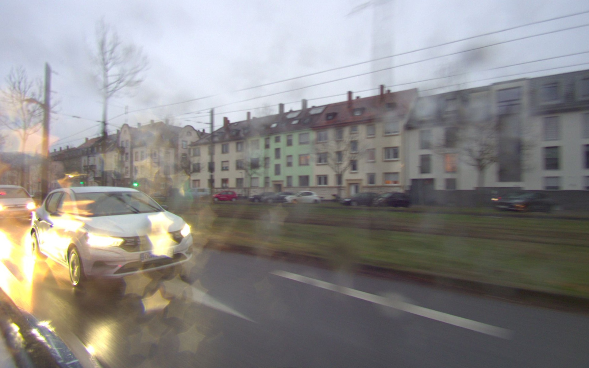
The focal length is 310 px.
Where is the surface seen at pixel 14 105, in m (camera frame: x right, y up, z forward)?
(-19.69, 5.42, 21.87)

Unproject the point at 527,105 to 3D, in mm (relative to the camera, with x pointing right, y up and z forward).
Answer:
(23501, 7509, 30294)

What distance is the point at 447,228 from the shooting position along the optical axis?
9.70 m

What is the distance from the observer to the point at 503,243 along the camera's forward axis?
688cm

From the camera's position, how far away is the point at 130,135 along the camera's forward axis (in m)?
75.7

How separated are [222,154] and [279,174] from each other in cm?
1379

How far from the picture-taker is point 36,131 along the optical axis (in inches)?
895

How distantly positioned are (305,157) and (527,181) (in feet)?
87.8

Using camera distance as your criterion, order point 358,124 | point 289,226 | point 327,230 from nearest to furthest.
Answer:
1. point 327,230
2. point 289,226
3. point 358,124

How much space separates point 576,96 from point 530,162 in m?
6.77

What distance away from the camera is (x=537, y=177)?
29.7 m

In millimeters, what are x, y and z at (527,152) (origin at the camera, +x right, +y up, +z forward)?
(23463, 2950, 30240)

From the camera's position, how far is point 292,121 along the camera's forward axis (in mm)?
49636

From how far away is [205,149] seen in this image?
195 ft

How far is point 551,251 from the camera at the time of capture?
19.4ft

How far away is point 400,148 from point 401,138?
3.98 ft

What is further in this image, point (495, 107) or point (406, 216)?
point (495, 107)

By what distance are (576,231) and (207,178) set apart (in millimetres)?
55302

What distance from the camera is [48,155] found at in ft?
58.3

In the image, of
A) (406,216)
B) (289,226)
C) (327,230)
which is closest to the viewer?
(327,230)

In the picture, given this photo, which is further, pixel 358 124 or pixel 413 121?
pixel 358 124

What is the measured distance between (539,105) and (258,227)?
3356cm

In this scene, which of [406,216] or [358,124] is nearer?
[406,216]
